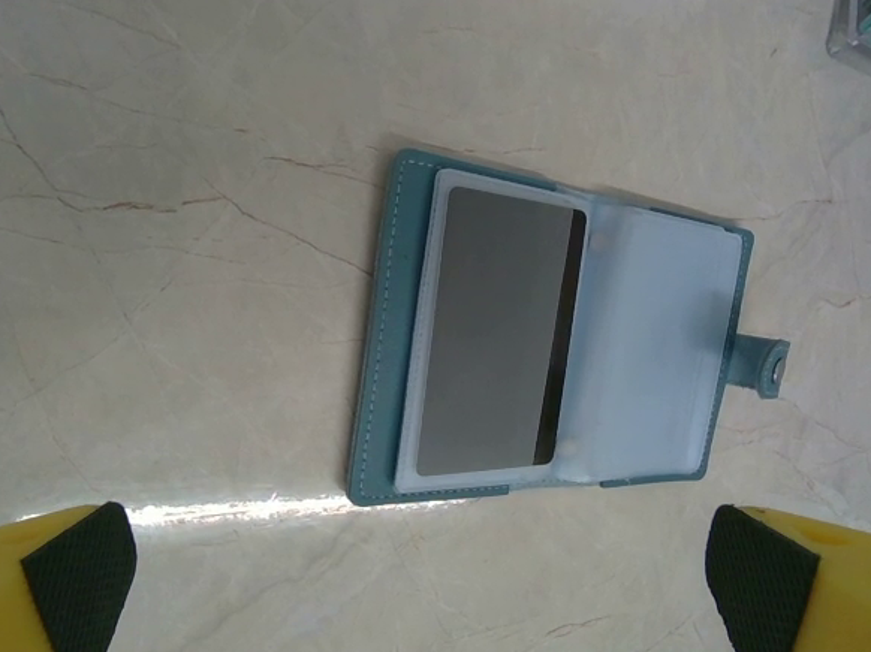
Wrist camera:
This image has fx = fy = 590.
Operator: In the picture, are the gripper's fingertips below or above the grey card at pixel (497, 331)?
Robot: below
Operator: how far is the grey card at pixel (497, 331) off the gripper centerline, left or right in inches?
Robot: right 1.0
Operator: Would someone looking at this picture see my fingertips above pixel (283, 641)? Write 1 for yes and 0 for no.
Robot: 1
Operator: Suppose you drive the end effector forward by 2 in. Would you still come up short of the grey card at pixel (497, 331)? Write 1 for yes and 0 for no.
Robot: 1
